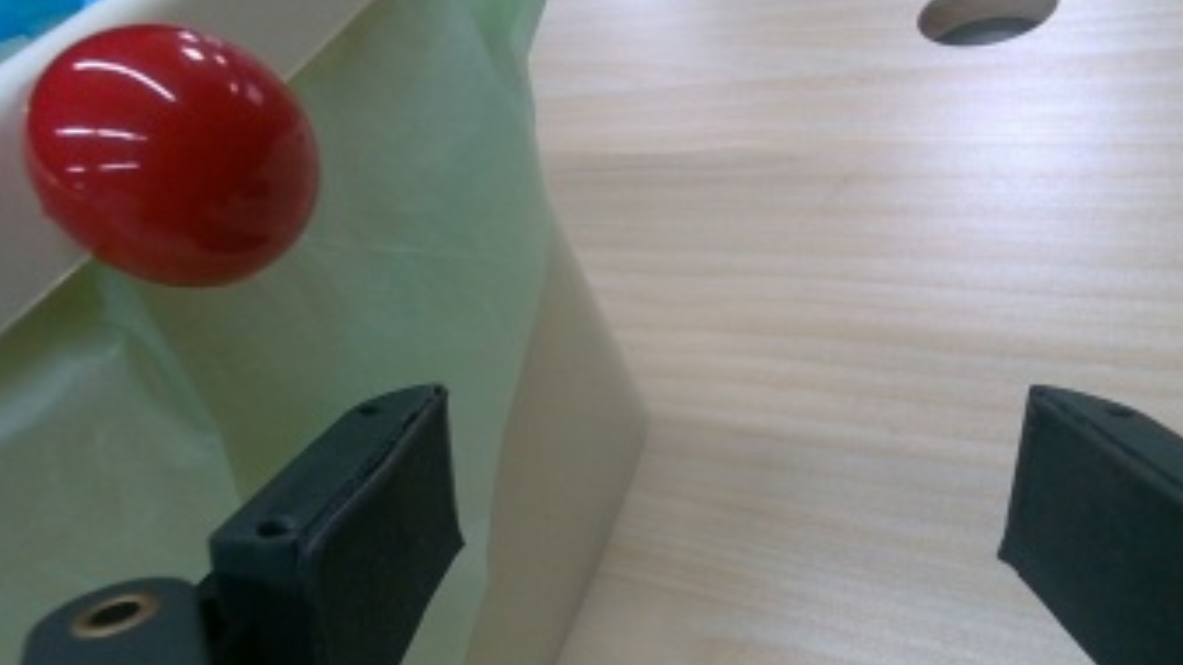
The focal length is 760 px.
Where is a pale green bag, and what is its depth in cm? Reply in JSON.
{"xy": [117, 421], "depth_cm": 8.9}
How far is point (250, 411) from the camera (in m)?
0.09
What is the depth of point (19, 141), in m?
0.07
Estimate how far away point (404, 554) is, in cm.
8.0
